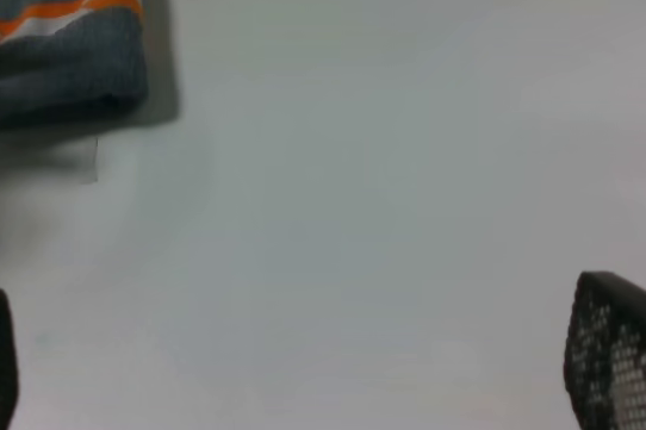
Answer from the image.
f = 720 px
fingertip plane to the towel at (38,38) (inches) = 16
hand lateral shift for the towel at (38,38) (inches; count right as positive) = -6
